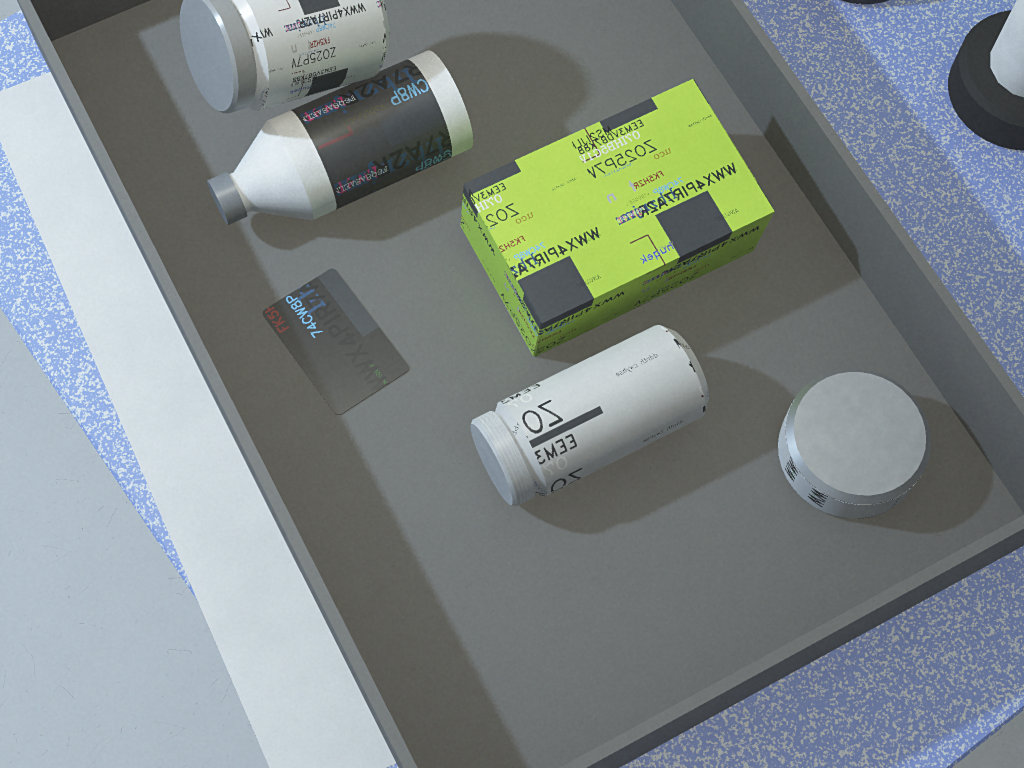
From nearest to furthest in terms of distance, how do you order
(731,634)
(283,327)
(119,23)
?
1. (731,634)
2. (283,327)
3. (119,23)

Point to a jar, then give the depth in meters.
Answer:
(280, 48), 0.918 meters

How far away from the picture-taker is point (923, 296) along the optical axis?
94.2 centimetres

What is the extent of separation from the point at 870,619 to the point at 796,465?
0.328ft

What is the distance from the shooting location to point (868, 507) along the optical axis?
92.2 cm

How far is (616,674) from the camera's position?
90.8 centimetres

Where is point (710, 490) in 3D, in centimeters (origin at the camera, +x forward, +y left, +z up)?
(95.2, -11.8, -6.3)

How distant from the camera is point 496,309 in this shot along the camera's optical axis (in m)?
0.996

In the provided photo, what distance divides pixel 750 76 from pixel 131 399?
0.439 meters

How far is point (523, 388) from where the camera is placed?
3.201 feet

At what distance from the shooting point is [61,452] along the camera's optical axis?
171.2 centimetres

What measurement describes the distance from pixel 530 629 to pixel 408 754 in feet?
0.419

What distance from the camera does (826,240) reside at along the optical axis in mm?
1018

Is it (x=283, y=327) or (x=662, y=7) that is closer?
(x=283, y=327)

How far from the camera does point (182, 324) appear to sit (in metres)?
0.910

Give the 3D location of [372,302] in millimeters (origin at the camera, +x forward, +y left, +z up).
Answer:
(997, 87, 51)

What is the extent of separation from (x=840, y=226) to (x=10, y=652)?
1.020 m

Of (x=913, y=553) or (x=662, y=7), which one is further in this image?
(x=662, y=7)
